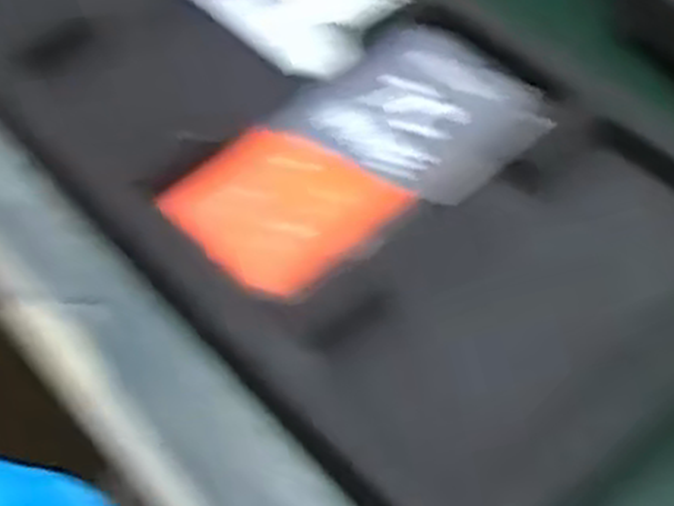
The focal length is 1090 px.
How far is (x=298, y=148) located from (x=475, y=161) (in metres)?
0.08

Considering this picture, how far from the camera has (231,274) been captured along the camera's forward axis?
1.558 ft

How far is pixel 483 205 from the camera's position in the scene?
1.626 ft

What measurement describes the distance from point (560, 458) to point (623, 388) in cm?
3.8

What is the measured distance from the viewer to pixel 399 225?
491 millimetres

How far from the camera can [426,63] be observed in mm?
536

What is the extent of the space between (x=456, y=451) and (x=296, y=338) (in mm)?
84

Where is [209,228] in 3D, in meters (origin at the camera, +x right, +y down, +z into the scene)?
(-0.056, -0.011, 0.493)

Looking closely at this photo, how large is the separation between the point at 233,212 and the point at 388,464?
146 mm

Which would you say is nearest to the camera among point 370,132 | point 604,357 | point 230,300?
point 604,357

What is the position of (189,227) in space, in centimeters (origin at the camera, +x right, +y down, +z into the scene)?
(-6.5, -1.2, 49.6)

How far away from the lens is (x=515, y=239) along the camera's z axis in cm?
47.8

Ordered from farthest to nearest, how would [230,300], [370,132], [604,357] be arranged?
[370,132], [230,300], [604,357]

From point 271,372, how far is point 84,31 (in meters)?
0.23

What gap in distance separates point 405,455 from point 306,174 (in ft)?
0.51

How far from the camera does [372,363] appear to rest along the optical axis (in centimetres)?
44.0

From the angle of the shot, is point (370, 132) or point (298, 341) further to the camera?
point (370, 132)

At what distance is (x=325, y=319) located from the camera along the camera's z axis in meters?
0.46

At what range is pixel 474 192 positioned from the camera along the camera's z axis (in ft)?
1.65

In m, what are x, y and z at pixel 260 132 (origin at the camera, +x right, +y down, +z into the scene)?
(-0.036, -0.058, 0.527)

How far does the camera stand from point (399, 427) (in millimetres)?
417

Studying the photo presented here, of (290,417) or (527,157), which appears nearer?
(290,417)

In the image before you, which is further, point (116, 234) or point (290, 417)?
point (116, 234)
